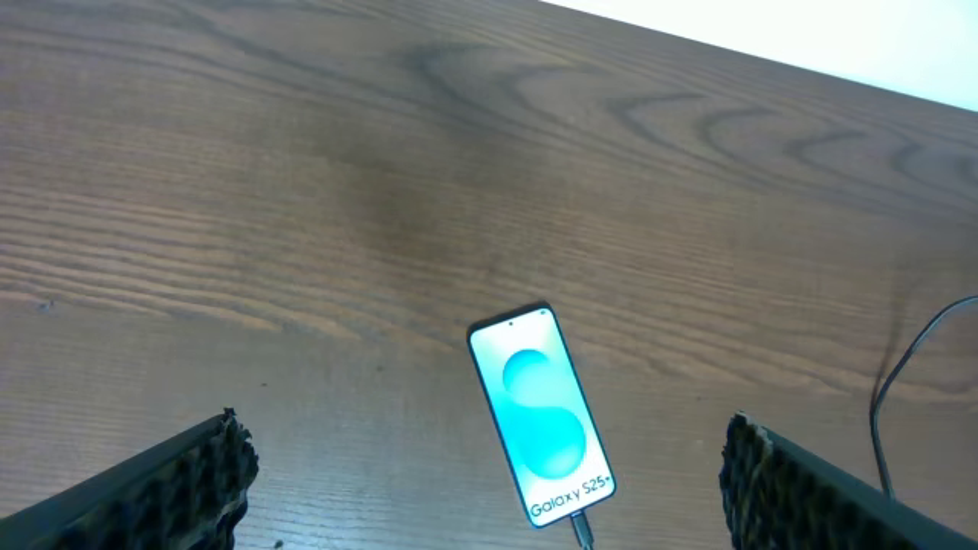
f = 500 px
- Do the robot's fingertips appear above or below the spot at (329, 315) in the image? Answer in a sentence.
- The robot's fingertips appear below the spot at (329, 315) in the image.
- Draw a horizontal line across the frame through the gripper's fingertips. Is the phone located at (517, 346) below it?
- No.
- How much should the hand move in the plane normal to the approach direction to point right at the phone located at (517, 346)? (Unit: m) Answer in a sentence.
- Shift 0.019 meters right and 0.154 meters down.
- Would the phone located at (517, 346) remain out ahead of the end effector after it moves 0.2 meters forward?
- yes
